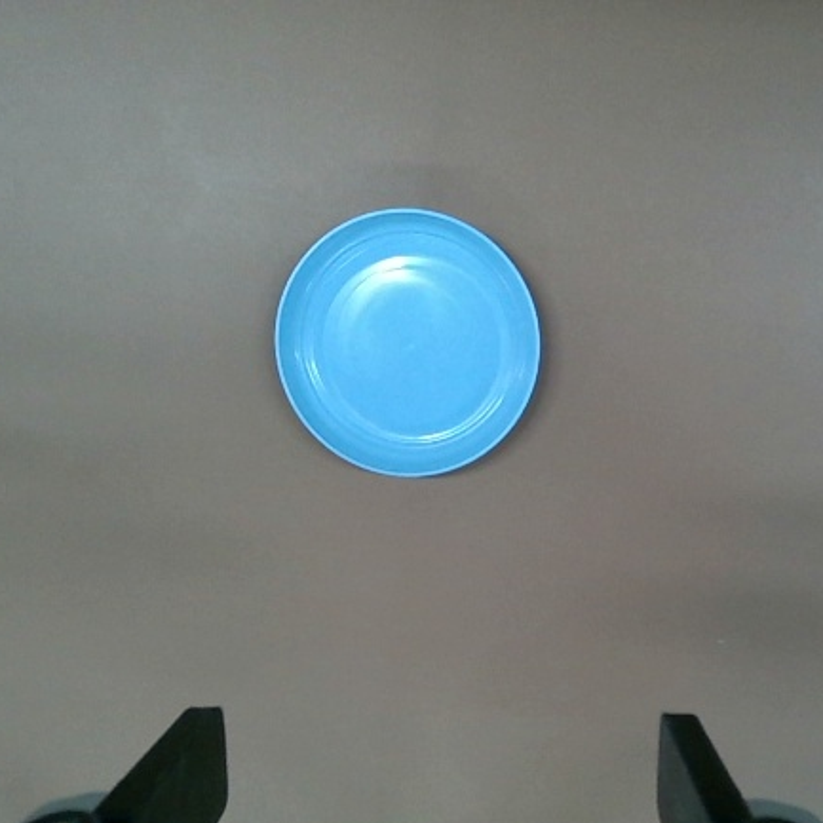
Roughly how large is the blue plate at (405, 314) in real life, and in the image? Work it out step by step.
True size ≈ 19.7 cm
Edge pixels: (407, 210), (407, 476)
Size in the image = 476 - 210 = 266 px
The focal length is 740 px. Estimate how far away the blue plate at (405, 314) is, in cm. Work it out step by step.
Distance = focal length * true size / size in the image = 740 * 19.7 / 266 = 54.8 cm
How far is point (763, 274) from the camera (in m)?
0.549
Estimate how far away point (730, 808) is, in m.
0.114
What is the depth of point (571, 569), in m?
0.600
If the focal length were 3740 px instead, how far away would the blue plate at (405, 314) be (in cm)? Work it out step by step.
Distance = focal length * true size / size in the image = 3740 * 19.7 / 266 = 277.0 cm
